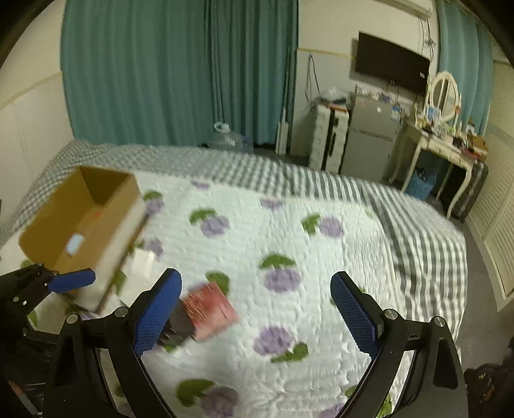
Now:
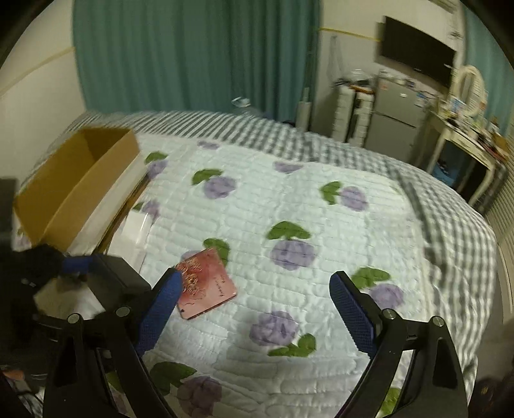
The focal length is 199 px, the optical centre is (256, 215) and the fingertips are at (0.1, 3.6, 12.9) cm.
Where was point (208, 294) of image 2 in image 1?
[214, 318]
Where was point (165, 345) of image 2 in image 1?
[183, 364]
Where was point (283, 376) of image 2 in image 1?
[285, 377]
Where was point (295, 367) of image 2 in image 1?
[293, 370]
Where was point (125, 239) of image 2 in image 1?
[136, 273]
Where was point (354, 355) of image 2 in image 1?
[340, 357]
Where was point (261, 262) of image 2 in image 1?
[257, 289]
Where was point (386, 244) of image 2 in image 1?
[361, 264]
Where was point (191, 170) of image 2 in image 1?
[188, 210]
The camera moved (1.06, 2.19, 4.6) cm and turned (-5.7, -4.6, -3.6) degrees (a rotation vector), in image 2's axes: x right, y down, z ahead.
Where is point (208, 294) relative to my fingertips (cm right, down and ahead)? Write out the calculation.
Same point in image 1: (214, 318)
Lens distortion: too large to triangulate
Depth ≈ 19.4 cm
Right of the camera ≈ -5.1 cm
Down from the camera ≈ 8.4 cm
From the fingertips = (right, down, depth) − fingertips = (-5.1, 8.4, 19.4) − (0.1, 3.6, 12.9) = (-5.2, 4.8, 6.5) cm
Between the fingers? no
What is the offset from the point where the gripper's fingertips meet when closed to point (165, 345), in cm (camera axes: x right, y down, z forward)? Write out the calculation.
Same point in image 1: (183, 364)
Lens distortion: large, but it has little effect on this depth
With the camera's turn undone = (183, 364) rotated by (5.7, 4.6, 3.6) degrees = (197, 328)
Shift in x = 197 − 165 = 32 px
Pixels from centre = 197 − 256 = -59 px
Depth = (focal length × move right − pixels from centre × move ahead) / shift = (199 × 1.06 − (-59) × 4.6) / 32 = (210.94 − (-271.4)) / 32 = 482.34 / 32 = 15.1 cm
Right of the camera ≈ -9.2 cm
Down from the camera ≈ 13.0 cm
From the fingertips = (right, down, depth) − fingertips = (-9.2, 13.0, 15.1) − (0.1, 3.6, 12.9) = (-9.3, 9.4, 2.2) cm
Between the fingers? no
